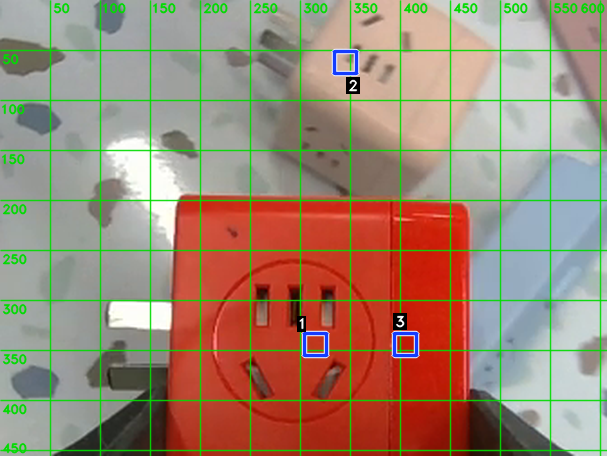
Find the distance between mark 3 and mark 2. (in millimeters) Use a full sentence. The vector from mark 3 to mark 2 has a length of 133 mm.
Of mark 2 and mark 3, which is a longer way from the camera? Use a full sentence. For mark 2 versus mark 3, the deeper object is mark 2.
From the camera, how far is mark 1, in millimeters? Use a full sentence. The distance between the lens and mark 1 is 133 mm.
